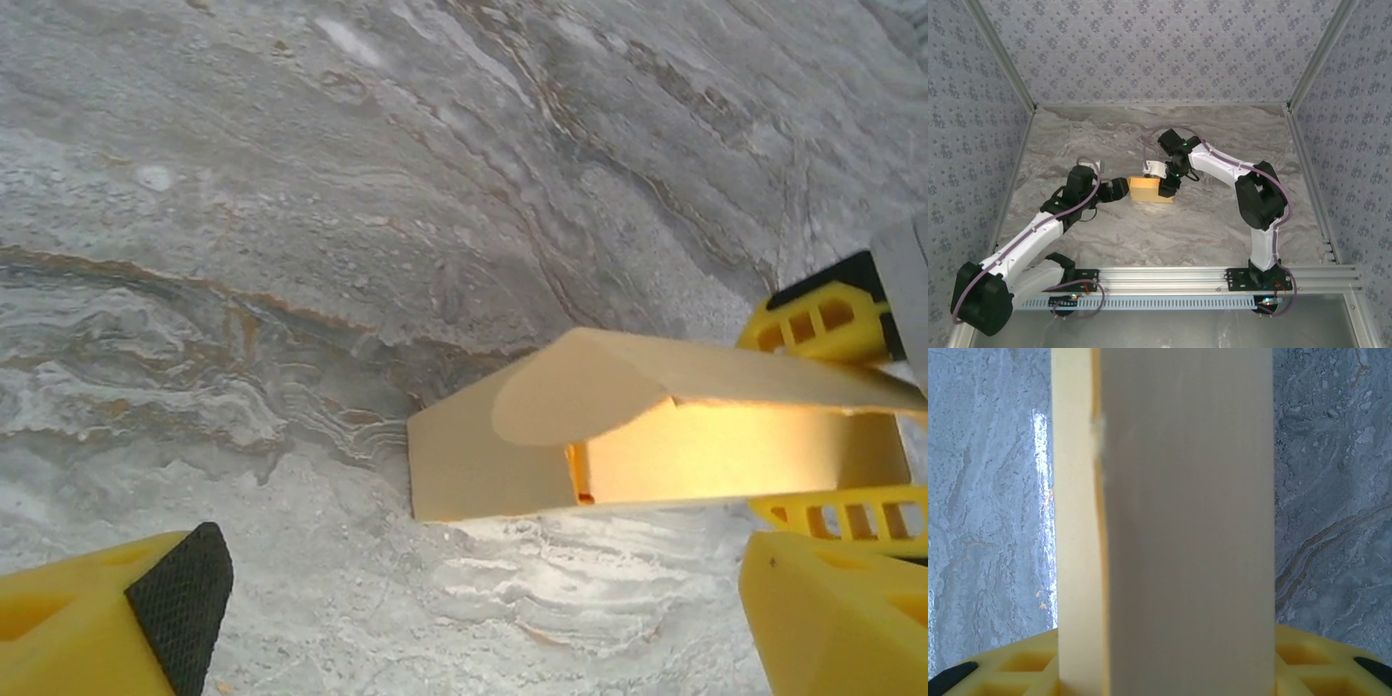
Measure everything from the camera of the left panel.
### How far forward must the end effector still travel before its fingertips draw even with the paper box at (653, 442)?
5.0 cm

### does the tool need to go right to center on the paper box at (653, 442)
yes

